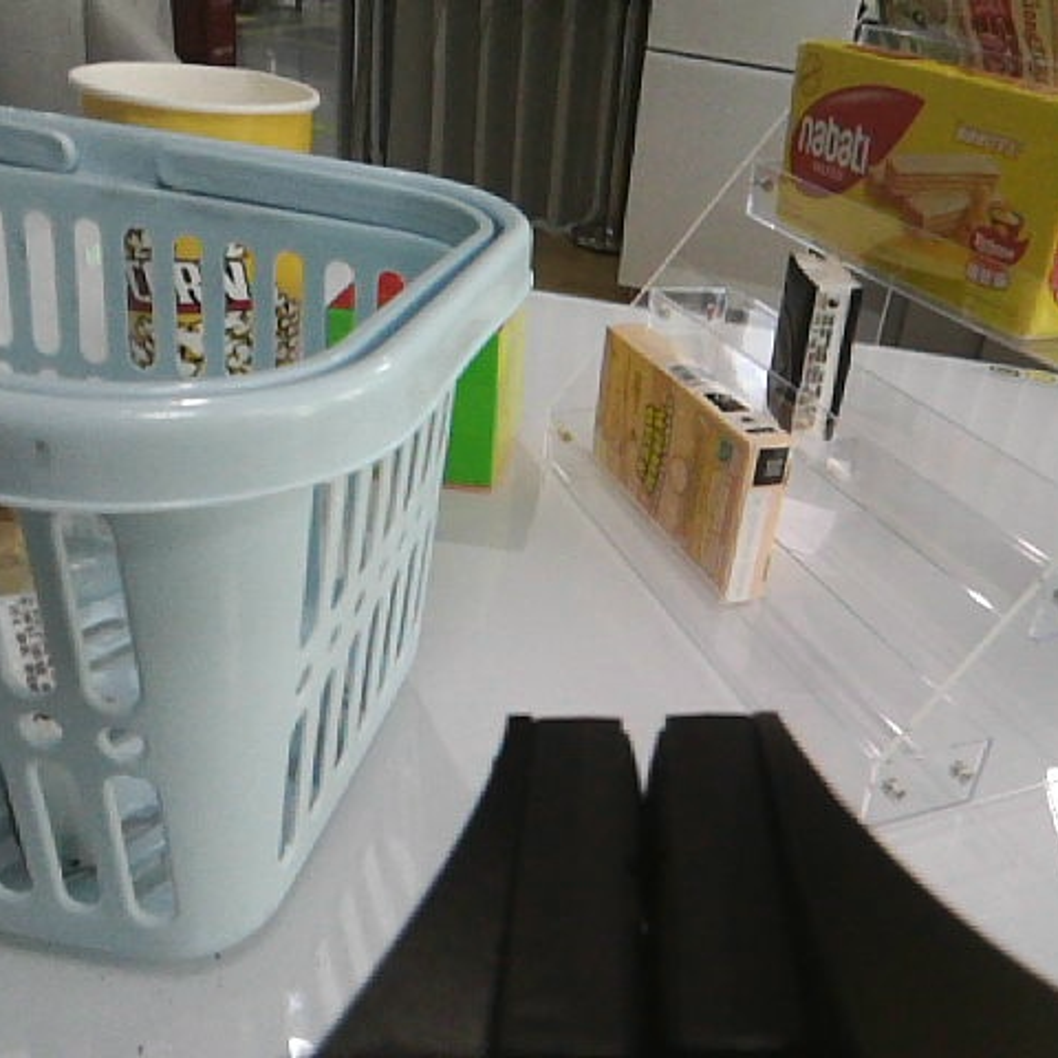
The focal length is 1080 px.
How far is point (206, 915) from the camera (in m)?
0.294
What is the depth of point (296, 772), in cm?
30.7
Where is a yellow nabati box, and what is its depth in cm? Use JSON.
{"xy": [962, 166], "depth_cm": 46.2}
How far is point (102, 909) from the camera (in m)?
0.294
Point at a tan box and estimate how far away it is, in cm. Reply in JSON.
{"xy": [684, 452], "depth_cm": 52.3}
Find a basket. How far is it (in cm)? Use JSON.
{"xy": [212, 419], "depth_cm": 20.0}
